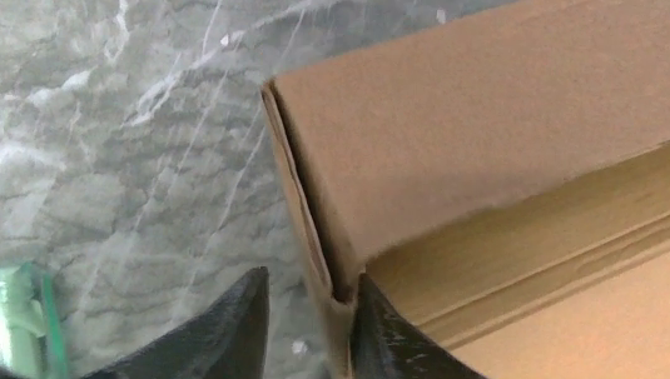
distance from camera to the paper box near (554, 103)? Roughly 13.6 cm
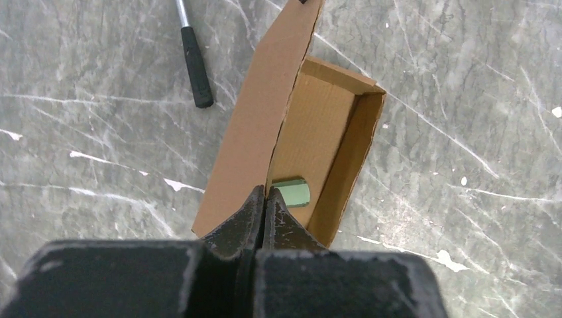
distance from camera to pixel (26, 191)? Roughly 32.3 cm
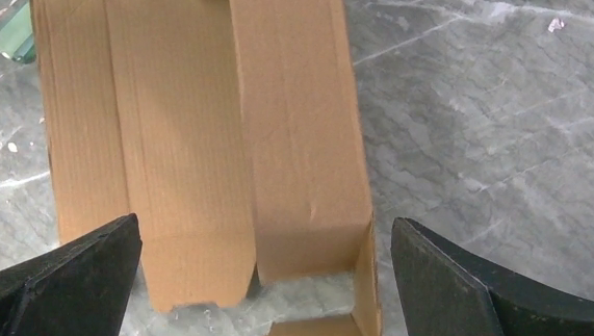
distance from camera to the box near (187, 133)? Roughly 29.3 cm
